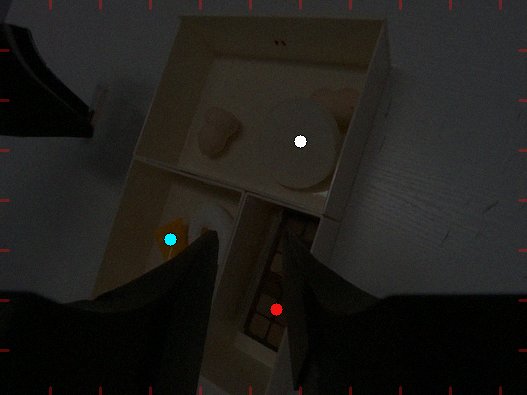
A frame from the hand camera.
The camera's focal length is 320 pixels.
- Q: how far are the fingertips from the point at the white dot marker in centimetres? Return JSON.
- {"value_cm": 18.3}
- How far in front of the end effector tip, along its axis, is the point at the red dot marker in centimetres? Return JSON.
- {"value_cm": 3.4}
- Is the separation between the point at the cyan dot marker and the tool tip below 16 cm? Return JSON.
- {"value": false}
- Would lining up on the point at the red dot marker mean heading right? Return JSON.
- {"value": true}
